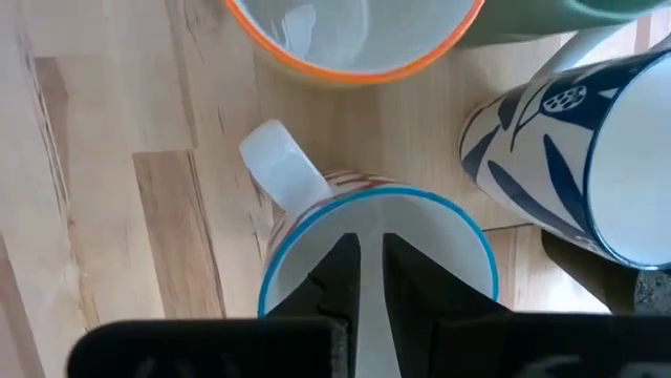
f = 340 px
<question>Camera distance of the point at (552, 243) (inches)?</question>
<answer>11 inches</answer>
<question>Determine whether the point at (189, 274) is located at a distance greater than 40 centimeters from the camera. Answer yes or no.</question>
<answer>no</answer>
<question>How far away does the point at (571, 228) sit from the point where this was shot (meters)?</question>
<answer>0.13 meters</answer>
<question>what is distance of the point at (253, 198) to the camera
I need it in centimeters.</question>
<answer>25 centimeters</answer>
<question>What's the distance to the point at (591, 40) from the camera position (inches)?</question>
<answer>6 inches</answer>
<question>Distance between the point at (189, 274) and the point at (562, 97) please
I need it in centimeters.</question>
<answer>26 centimeters</answer>
